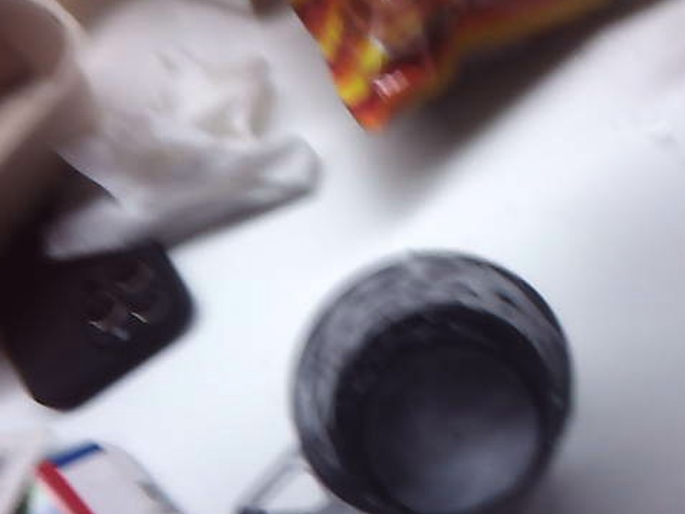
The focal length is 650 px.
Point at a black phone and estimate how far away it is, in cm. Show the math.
Location: (78, 322)
Edge pixels: (6, 348), (164, 253)
Span in pixels = √((164 - 6)² + (348 - 253)²) = 184 px
Physical span ≈ 8.2 cm
Depth = focal length · physical span / span in pixels = 650 · 8.2 / 184 = 29.0 cm
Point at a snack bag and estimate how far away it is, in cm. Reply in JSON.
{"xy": [394, 39], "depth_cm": 26.7}
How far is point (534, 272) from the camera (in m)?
0.283
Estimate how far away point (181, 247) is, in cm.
31.3
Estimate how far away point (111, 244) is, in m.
0.303
